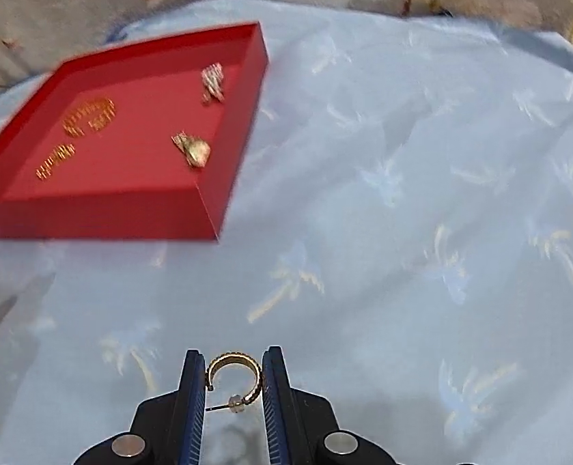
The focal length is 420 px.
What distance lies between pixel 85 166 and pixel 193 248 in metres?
0.165

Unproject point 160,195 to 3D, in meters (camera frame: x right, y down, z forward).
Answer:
(-0.073, -0.022, 0.240)

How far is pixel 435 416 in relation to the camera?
170 mm

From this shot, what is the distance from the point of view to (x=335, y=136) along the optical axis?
33.0 centimetres

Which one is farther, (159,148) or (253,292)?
(159,148)

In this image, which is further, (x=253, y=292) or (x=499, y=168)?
(x=499, y=168)

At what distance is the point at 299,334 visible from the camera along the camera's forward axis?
0.210m

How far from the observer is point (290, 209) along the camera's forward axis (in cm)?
28.0

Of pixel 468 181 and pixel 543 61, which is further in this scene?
pixel 543 61

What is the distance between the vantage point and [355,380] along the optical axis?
18.8 cm

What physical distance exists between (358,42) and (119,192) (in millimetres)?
290

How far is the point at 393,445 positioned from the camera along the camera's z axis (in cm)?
16.2

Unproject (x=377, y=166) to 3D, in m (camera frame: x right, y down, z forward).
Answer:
(0.065, -0.047, 0.296)

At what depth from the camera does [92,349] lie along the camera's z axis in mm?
214

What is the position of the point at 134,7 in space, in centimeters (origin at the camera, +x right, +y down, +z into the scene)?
(-19.0, -30.1, 47.6)

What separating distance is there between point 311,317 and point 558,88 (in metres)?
0.354

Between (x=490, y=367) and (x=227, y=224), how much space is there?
0.183 m

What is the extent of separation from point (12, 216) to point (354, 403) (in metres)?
0.271

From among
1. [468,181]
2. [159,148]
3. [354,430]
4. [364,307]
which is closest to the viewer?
[354,430]

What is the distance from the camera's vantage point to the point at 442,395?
17.7 cm

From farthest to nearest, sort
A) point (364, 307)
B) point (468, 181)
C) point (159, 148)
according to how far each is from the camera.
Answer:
point (159, 148) → point (468, 181) → point (364, 307)

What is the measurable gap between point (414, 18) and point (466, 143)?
0.220m

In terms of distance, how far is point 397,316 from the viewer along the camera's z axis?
0.211 meters
